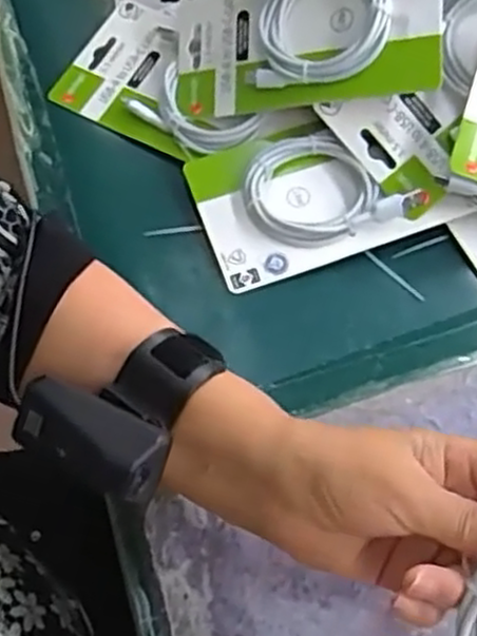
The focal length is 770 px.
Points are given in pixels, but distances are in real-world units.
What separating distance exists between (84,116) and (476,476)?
1.217 ft

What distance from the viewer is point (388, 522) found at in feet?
1.026

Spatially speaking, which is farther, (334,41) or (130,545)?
(334,41)

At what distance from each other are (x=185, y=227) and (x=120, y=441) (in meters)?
0.206

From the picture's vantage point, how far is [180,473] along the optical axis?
1.153 feet

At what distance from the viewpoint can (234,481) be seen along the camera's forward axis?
1.113 feet

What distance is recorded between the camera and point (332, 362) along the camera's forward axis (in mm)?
443

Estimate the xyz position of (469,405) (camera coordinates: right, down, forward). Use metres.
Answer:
(0.132, 0.050, 0.425)

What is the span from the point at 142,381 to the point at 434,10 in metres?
0.284

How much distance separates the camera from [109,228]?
49.8 centimetres

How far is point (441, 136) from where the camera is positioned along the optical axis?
1.546 ft

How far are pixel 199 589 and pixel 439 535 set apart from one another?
0.131 m

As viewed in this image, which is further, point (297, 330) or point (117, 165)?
point (117, 165)

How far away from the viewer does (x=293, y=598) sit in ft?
1.223

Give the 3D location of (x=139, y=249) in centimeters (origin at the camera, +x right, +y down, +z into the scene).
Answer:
(-6.0, -4.2, 48.9)

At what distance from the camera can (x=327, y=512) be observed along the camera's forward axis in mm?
320

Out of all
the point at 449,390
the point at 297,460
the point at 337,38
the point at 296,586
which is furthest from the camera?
the point at 337,38

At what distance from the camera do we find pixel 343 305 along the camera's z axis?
462 mm

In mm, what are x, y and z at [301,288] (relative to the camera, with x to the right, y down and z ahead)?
(39, -18, 469)

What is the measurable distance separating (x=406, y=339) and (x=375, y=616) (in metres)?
0.161

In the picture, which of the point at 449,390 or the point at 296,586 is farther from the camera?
the point at 449,390

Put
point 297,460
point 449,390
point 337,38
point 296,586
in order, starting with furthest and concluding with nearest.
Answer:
point 337,38
point 449,390
point 296,586
point 297,460

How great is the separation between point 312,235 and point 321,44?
0.401 ft
